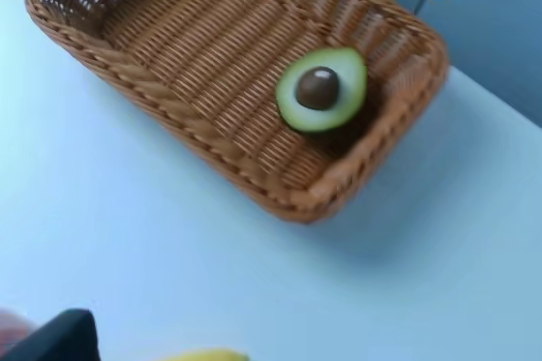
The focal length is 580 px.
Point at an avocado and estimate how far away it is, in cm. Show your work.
Location: (321, 87)
Edge pixels: (276, 92), (365, 88)
Apparent span = √((365 − 276)² + (92 − 88)²) = 89 px
True span ≈ 7.1 cm
Distance from the camera = focal length × true span / apparent span = 580 × 7.1 / 89 = 46.3 cm
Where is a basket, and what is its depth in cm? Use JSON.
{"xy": [193, 26], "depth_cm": 50.8}
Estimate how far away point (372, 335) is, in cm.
45.6
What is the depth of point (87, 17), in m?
0.487
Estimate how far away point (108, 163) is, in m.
0.473
